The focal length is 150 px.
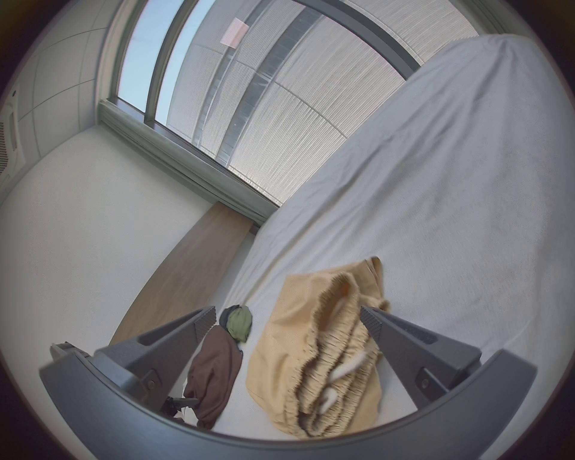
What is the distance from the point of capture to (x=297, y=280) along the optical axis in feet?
0.973

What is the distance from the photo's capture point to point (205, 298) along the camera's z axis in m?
0.873

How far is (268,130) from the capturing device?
0.970 m

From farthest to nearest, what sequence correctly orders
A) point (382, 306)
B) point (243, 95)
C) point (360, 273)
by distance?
point (243, 95) → point (360, 273) → point (382, 306)

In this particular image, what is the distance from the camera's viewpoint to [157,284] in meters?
0.751

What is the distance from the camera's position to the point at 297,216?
26.54 inches

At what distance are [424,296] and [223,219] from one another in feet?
4.439

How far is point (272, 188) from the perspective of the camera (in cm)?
126.2

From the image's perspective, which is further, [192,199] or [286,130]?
[192,199]

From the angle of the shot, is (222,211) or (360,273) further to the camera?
(222,211)

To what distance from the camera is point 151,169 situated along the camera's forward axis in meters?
1.143

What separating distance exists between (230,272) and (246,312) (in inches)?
27.47

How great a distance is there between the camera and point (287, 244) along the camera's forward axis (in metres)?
0.519

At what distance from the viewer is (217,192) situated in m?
1.236

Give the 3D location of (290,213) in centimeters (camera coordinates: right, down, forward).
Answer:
(1.9, -8.8, 80.6)

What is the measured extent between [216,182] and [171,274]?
30.21 inches

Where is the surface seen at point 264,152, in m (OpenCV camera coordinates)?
(-0.172, -0.578, 1.086)

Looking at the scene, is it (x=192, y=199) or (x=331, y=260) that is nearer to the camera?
(x=331, y=260)

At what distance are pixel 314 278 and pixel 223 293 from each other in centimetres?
94.3

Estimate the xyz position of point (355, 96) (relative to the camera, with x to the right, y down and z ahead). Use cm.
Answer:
(40.8, -80.2, 70.8)

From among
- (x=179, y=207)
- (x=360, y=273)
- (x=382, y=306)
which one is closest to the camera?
(x=382, y=306)

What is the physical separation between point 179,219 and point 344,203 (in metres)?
1.252

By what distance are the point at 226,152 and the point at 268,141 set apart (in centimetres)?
38.6
